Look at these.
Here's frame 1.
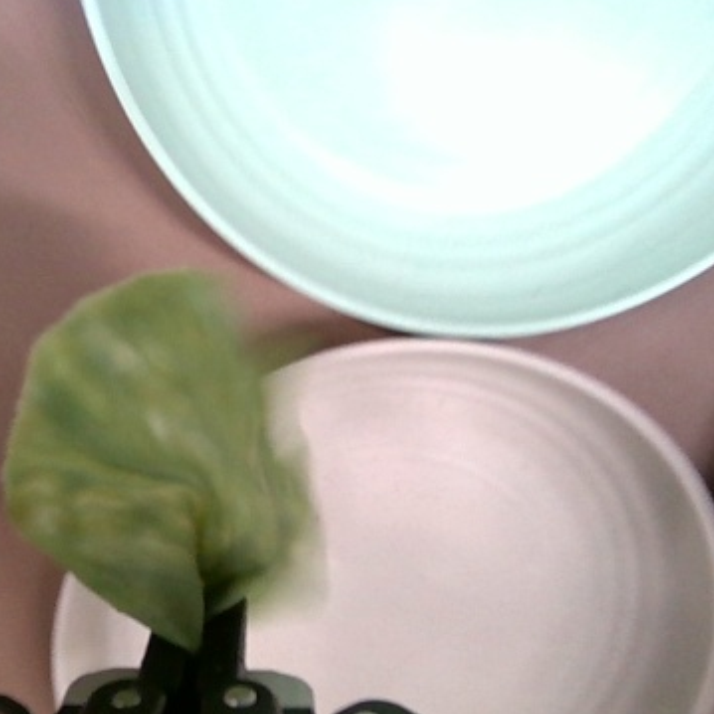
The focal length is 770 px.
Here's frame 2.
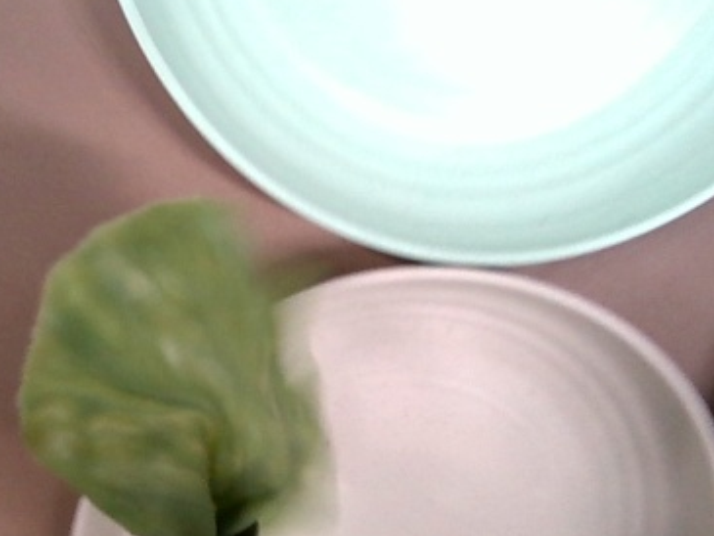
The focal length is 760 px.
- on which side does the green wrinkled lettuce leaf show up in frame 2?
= left
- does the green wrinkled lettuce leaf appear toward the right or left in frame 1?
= left
